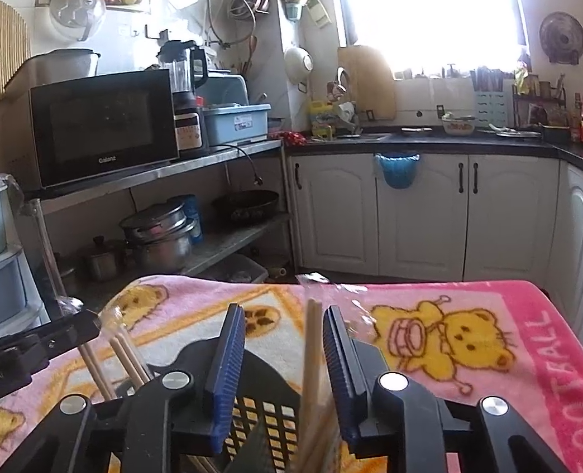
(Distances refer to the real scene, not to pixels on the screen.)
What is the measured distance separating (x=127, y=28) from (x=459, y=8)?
1.782 metres

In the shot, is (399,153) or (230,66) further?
(230,66)

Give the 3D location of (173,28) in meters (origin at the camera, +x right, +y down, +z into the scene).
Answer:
(-0.559, -0.997, 1.355)

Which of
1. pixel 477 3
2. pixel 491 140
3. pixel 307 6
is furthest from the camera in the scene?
pixel 307 6

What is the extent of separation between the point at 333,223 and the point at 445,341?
123.5 centimetres

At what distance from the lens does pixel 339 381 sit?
82 millimetres

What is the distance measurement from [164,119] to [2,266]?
0.567 meters

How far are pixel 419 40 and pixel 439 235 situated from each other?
3.883ft

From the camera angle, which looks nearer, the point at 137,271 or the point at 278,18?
the point at 137,271

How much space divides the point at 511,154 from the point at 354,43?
124.3cm

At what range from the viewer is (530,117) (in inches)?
53.59

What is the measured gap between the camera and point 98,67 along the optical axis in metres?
1.062

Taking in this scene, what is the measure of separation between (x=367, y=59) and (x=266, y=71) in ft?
1.938

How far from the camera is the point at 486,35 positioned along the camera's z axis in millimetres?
1476

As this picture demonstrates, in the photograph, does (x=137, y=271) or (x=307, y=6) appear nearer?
(x=137, y=271)

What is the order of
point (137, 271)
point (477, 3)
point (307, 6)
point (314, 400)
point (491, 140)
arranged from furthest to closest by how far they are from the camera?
point (307, 6), point (477, 3), point (491, 140), point (137, 271), point (314, 400)

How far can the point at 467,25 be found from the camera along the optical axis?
151.1cm

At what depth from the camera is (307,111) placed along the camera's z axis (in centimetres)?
198.1

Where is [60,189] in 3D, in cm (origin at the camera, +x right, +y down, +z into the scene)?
(-57.4, -11.5, 70.8)

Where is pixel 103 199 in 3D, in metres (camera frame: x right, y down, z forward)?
(-0.719, -0.141, 1.166)

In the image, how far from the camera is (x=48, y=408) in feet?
1.094

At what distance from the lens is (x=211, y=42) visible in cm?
158.6

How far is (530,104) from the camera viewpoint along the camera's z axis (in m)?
1.359
